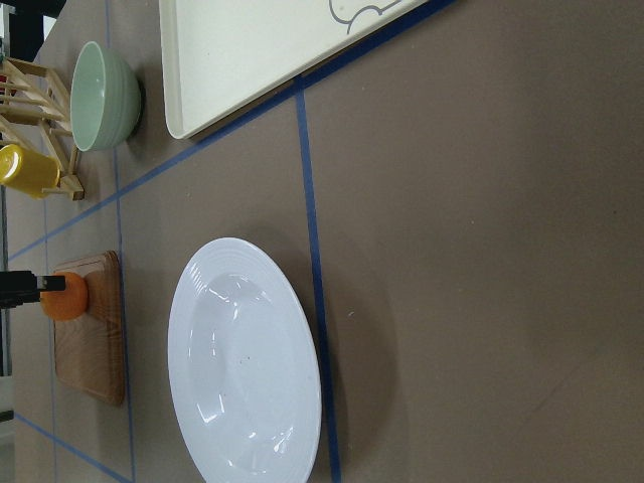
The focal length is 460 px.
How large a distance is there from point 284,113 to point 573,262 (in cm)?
24.9

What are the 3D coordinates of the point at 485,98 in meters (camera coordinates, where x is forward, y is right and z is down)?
(0.257, 0.091, -0.079)

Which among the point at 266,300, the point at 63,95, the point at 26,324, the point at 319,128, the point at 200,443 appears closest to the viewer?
the point at 319,128

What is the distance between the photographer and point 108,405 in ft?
2.253

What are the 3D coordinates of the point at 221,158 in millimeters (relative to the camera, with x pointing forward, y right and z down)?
(454, -98, -80)

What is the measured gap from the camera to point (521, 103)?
0.243m

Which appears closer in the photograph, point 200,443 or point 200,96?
point 200,443

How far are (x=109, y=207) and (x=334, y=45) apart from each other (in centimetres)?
48.7

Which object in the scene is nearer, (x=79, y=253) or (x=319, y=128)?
(x=319, y=128)

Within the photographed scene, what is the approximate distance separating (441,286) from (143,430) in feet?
1.611

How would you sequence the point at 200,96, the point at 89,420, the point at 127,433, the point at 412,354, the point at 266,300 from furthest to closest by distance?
the point at 89,420, the point at 127,433, the point at 200,96, the point at 266,300, the point at 412,354

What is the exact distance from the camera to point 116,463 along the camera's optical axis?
66.9 cm

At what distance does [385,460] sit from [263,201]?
0.741 ft

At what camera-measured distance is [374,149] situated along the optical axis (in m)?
0.315

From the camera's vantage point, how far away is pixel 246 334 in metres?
0.411

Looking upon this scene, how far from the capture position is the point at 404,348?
0.299 m

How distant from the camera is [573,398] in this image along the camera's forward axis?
0.739 ft

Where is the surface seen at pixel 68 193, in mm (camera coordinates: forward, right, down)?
(755, -412, -75)

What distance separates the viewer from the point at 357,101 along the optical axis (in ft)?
1.069

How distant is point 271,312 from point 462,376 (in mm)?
169

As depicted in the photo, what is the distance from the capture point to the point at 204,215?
480 mm

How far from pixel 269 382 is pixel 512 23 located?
31.0 cm

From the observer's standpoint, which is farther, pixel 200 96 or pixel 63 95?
pixel 63 95
